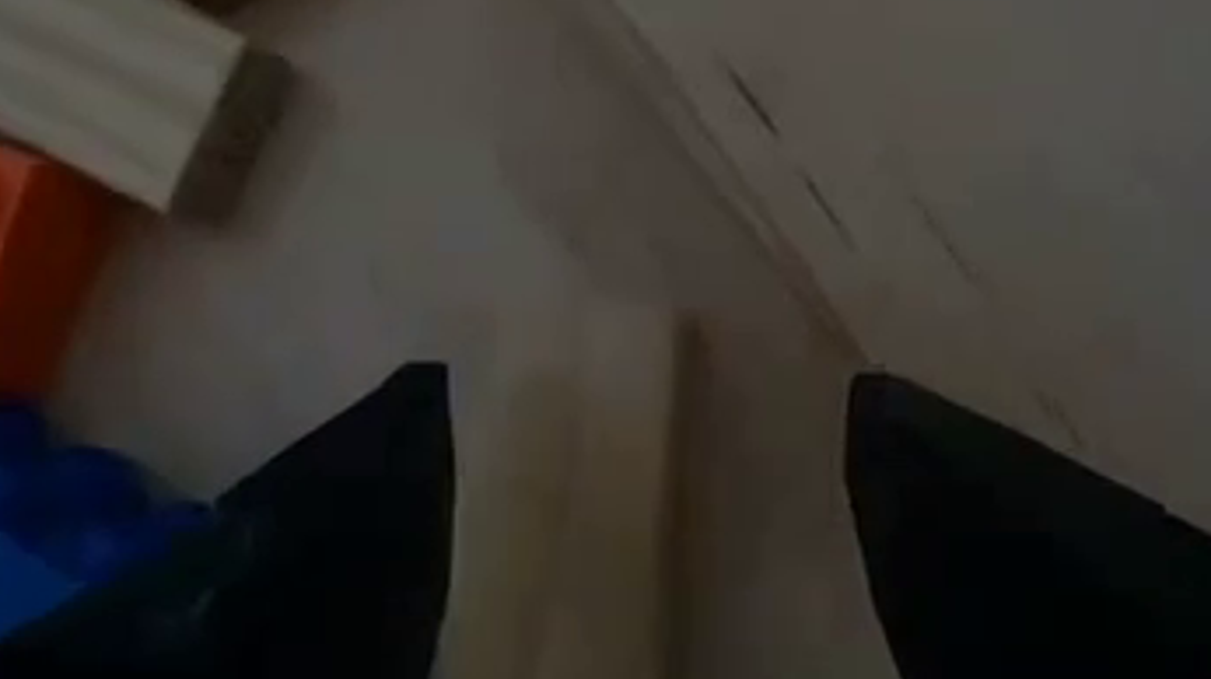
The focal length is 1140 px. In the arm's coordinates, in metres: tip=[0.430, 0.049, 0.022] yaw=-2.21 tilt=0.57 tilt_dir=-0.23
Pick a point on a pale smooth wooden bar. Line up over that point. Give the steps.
Pale smooth wooden bar: at (565, 561)
Spot straight below the gripper: (704, 406)
Offset right in the picture: about -0.017 m
Offset up in the picture: about -0.019 m
Picture right, in the arm's axes = (cos(yaw), sin(yaw)) = (cos(-2.21), sin(-2.21)) = (-0.597, -0.803)
Picture up, in the arm's axes = (-sin(yaw), cos(yaw)) = (0.803, -0.597)
Move = offset right * picture right + offset up * picture up = -0.017 * (-0.597, -0.803) + (-0.019) * (0.803, -0.597) = (-0.005, 0.025) m
Goal = tip + move = (0.430, 0.049) + (-0.005, 0.025) = (0.425, 0.074) m
Distance to move = sqrt((-0.005)^2 + 0.025^2) = 0.025 m
Lined up to begin with (within 0.02 m)? 0.025 >= 0.02, so no
